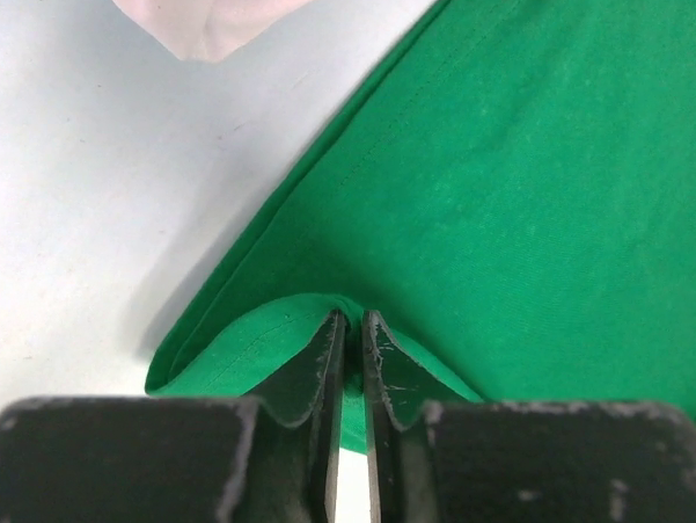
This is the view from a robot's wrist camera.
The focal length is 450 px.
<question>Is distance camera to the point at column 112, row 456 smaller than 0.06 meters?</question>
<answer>yes</answer>
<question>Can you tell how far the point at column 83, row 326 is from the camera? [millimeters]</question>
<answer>167 millimeters</answer>
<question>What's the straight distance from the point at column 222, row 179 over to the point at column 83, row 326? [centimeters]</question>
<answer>7.6 centimeters</answer>
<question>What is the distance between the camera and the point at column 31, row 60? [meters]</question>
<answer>0.129 meters</answer>
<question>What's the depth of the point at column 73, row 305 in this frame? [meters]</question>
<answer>0.162 meters</answer>
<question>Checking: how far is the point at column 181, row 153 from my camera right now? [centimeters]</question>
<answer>15.4 centimeters</answer>
